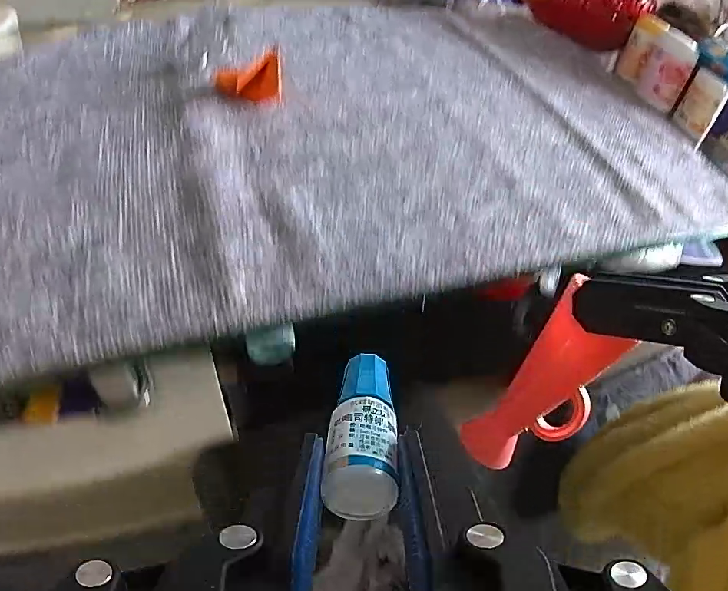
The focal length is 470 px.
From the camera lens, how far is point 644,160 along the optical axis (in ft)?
1.180

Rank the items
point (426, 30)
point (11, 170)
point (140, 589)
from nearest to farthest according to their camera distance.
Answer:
point (140, 589)
point (11, 170)
point (426, 30)

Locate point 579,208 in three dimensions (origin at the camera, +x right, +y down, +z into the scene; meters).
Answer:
(0.140, -0.058, 0.282)

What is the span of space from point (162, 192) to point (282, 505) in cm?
19.5

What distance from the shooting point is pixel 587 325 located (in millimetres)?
144

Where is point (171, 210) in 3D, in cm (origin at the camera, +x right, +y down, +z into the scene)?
(-9.6, -4.4, 22.1)

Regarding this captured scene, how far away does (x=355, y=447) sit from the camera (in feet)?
0.355

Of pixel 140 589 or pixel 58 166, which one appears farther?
pixel 58 166

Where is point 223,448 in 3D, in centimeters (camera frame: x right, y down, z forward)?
(-9.6, 10.3, 30.1)

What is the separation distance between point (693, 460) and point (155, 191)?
1.470 ft

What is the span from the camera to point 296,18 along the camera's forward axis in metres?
0.422

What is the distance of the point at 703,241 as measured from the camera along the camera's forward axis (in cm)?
31.4

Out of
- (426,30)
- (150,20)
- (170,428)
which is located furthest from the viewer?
(426,30)

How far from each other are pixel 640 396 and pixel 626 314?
0.683 metres

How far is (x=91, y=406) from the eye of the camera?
30.1 centimetres

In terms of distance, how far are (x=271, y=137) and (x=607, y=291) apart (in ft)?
0.698

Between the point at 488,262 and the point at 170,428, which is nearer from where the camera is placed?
the point at 488,262

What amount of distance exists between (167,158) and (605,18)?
57.2cm

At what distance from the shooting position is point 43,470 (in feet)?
0.873

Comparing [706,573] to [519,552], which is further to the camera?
[706,573]

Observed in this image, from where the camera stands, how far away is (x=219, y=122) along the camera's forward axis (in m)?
0.276

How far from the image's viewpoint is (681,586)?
25.2cm

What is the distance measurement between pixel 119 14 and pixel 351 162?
1.459 m
